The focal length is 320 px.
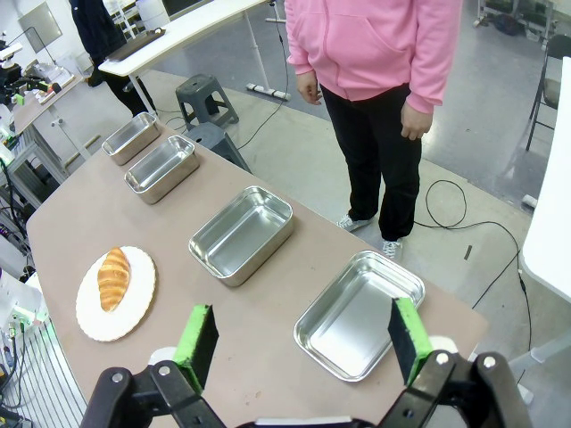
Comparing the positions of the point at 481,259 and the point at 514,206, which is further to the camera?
the point at 514,206

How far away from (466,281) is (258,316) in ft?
3.952

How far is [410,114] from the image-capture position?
0.735m

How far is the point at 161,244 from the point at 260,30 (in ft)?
12.844

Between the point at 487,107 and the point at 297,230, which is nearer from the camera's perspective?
the point at 297,230

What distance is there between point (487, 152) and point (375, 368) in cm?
184.2

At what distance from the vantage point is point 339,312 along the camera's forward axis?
1.615 ft

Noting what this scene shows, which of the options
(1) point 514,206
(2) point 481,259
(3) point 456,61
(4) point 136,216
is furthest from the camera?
(3) point 456,61

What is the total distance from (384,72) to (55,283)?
0.993 meters

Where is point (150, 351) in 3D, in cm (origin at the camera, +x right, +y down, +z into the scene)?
(-24.7, 23.8, 51.6)

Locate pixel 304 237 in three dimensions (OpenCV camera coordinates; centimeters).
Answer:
(3.5, 3.0, 59.6)

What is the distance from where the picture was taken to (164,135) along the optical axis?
90.9 centimetres

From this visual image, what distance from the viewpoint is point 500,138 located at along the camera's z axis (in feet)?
5.781

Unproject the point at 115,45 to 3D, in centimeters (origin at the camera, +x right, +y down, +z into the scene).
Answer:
(-122.6, -127.2, 183.4)

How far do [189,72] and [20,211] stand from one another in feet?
7.928

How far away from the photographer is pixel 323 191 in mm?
1865

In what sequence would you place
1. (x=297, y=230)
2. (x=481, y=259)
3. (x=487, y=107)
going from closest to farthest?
(x=297, y=230) < (x=481, y=259) < (x=487, y=107)

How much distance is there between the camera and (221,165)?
2.532 feet

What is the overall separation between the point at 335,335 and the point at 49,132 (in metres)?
4.716

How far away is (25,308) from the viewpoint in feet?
2.454

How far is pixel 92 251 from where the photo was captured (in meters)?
0.706

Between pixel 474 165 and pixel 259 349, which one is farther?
pixel 474 165

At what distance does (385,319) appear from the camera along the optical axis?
471 millimetres
